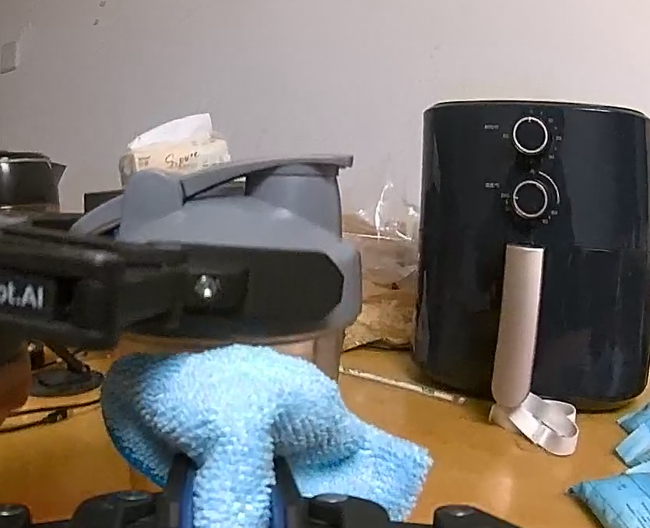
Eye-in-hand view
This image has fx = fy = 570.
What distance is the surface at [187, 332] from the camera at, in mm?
Somewhere near 144 millimetres.
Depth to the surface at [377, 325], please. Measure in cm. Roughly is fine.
79 centimetres.
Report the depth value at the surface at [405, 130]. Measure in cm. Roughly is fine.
About 103 centimetres from the camera.
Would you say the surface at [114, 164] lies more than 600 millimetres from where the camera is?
Yes.
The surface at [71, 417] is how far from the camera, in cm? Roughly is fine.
47 centimetres.
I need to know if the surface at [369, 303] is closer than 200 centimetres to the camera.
Yes.
